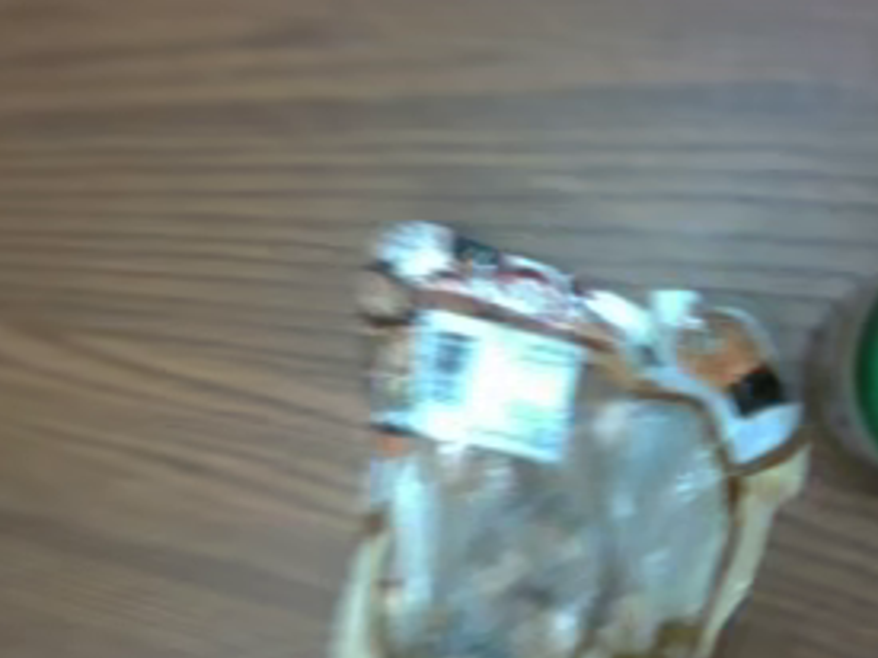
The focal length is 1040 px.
What's the camera's distance to the white barcode label? 316 mm.
I'd like to know the width of the white barcode label. 50 mm.
